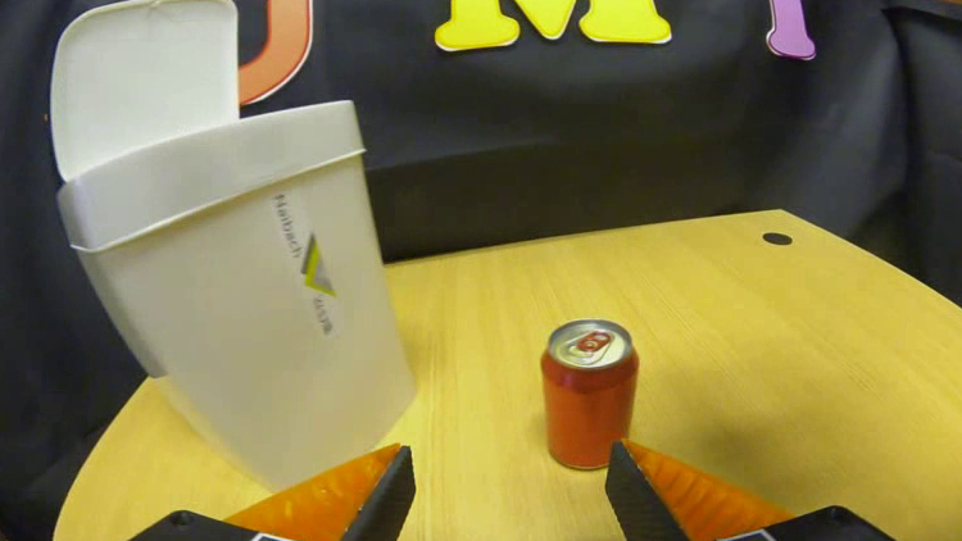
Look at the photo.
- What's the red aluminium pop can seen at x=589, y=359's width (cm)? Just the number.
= 5.4
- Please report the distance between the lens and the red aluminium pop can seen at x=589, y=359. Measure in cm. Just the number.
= 22.7
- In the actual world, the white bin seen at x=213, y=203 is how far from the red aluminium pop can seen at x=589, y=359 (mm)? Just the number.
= 225
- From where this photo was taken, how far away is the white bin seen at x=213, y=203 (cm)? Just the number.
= 16.1
